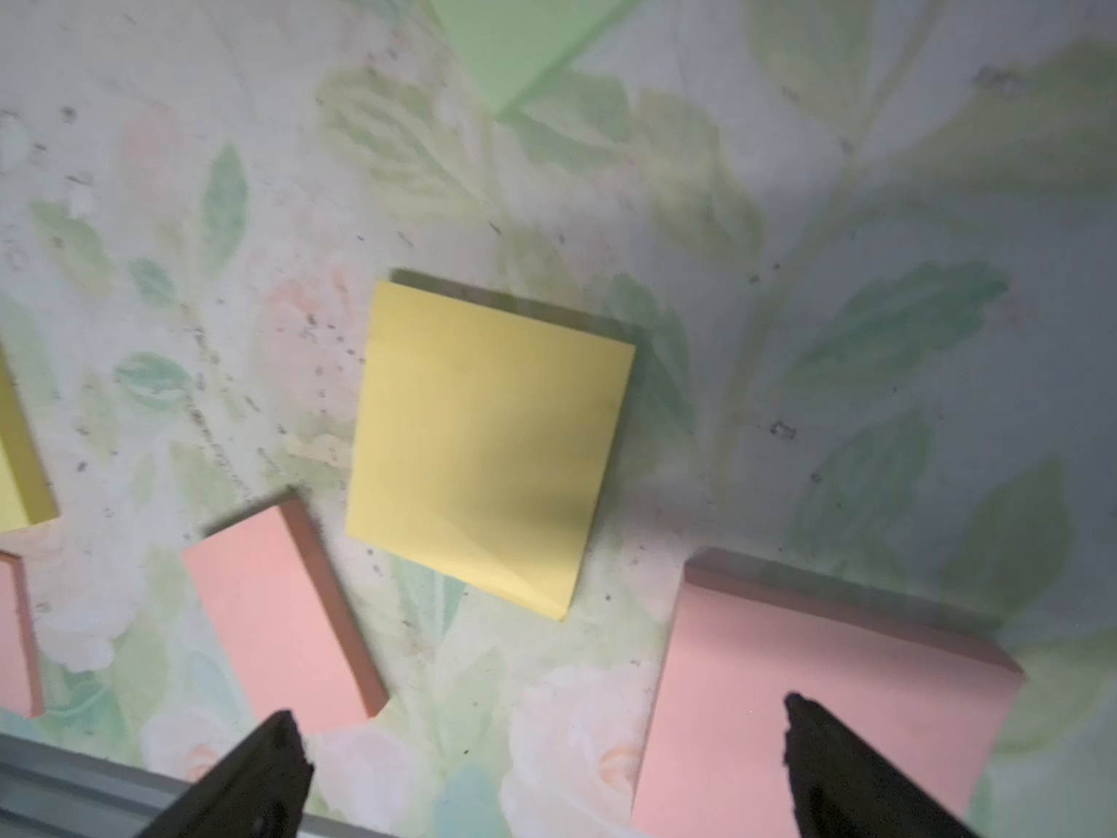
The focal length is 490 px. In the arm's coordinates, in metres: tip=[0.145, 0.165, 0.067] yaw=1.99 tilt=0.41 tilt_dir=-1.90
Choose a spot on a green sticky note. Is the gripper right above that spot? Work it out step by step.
Green sticky note: at (512, 33)
Where the gripper would land: (593, 586)
Error right in the picture ~ -0.025 m
Error up in the picture ~ 0.141 m
Picture right, in the arm's axes = (cos(yaw), sin(yaw)) = (cos(1.99), sin(1.99)) = (-0.407, 0.913)
Picture up, in the arm's axes = (-sin(yaw), cos(yaw)) = (-0.913, -0.407)
Move = error right * picture right + error up * picture up = -0.025 * (-0.407, 0.913) + 0.141 * (-0.913, -0.407) = (-0.119, -0.080) m
Target = tip + move = (0.145, 0.165) + (-0.119, -0.080) = (0.026, 0.085) m
Distance to move = sqrt((-0.119)**2 + (-0.080)**2) = 0.143 m
Lined up (within 0.02 m)? 0.143 >= 0.02, so no
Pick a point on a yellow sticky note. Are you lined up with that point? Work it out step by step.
Yellow sticky note: at (492, 390)
Where the gripper would land: (593, 586)
Error right in the picture ~ -0.029 m
Error up in the picture ~ 0.055 m
Picture right, in the arm's axes = (cos(yaw), sin(yaw)) = (cos(1.99), sin(1.99)) = (-0.407, 0.913)
Picture up, in the arm's axes = (-sin(yaw), cos(yaw)) = (-0.913, -0.407)
Move = error right * picture right + error up * picture up = -0.029 * (-0.407, 0.913) + 0.055 * (-0.913, -0.407) = (-0.038, -0.049) m
Target = tip + move = (0.145, 0.165) + (-0.038, -0.049) = (0.107, 0.116) m
Distance to move = sqrt((-0.038)**2 + (-0.049)**2) = 0.062 m
Lined up (within 0.02 m)? 0.062 >= 0.02, so no
